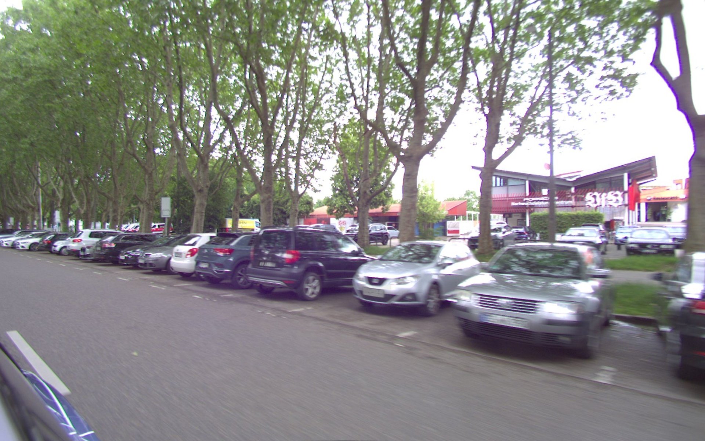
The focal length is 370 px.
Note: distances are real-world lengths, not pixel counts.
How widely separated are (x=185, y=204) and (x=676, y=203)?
57.8 metres

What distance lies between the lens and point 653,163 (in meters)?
33.1

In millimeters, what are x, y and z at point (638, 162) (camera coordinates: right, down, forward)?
(25767, -4823, 32378)

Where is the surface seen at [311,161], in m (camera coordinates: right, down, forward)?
(-2.90, -4.64, 30.03)

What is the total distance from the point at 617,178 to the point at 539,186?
7.19 metres

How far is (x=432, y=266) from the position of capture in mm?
7136

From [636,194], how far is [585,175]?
7.20m

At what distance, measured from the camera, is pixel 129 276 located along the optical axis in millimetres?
12725

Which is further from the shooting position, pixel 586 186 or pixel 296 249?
pixel 586 186

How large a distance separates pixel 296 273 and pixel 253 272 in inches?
42.4

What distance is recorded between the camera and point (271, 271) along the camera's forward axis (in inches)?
323

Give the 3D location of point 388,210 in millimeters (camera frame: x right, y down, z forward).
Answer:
(5569, -1198, 48842)

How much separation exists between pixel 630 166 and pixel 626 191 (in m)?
2.15

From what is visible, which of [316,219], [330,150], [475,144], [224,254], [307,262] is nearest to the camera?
[307,262]

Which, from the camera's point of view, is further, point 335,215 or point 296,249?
point 335,215

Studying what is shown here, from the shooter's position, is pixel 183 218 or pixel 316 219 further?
pixel 316 219

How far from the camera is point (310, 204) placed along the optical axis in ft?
193

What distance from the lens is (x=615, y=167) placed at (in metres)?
32.4

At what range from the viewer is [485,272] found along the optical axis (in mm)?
5985

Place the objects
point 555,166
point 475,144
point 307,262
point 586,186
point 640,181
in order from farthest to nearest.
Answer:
point 640,181, point 586,186, point 475,144, point 555,166, point 307,262

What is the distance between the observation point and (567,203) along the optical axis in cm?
3452

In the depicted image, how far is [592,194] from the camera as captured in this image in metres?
33.3

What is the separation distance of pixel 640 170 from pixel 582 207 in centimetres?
838
